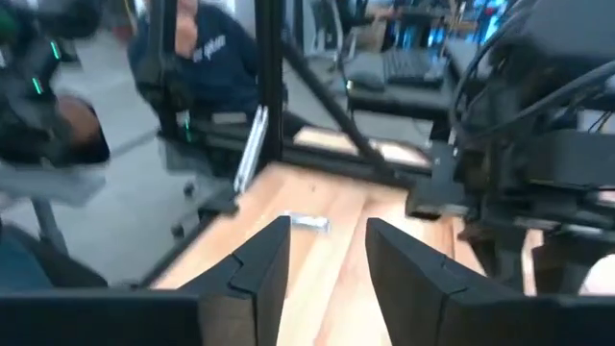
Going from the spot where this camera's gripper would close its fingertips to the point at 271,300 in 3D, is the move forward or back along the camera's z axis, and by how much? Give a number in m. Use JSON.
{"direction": "back", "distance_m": 0.035}

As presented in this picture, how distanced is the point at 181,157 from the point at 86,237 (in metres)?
1.17

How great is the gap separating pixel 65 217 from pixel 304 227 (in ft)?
5.61

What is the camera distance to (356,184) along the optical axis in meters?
0.56

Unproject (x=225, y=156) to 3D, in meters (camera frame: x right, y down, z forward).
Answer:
(-0.163, -0.039, 0.640)

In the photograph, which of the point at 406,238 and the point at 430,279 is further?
the point at 406,238

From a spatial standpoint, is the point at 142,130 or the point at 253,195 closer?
the point at 253,195

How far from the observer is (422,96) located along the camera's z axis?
2.699 ft

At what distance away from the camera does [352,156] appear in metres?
0.60

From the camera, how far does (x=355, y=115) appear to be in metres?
0.85

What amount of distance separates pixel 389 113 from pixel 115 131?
2.40 m

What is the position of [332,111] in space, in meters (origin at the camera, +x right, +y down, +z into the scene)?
(0.046, -0.108, 0.526)

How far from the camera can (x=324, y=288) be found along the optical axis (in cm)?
36.4

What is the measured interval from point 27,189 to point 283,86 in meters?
0.46

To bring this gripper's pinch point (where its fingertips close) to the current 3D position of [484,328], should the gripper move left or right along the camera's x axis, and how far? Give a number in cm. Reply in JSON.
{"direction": "right", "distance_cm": 1.7}

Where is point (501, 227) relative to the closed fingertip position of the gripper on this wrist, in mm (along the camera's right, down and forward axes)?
(126, 18, 105)

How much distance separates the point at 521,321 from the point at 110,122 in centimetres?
306.7

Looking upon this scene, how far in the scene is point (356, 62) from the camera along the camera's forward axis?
1047 millimetres

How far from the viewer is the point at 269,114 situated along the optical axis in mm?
563

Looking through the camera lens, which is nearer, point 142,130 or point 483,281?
point 483,281

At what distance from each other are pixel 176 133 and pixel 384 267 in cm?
67.2

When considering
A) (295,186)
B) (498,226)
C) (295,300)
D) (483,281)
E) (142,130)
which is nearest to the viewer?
(483,281)

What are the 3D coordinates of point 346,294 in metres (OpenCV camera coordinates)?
(0.048, 0.138, 0.359)

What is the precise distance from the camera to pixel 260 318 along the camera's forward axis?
0.211 feet

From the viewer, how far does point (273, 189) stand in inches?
21.11

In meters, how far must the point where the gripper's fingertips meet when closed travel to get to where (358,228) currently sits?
0.36

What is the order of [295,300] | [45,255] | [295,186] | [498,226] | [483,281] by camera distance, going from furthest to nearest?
[45,255], [295,186], [295,300], [498,226], [483,281]
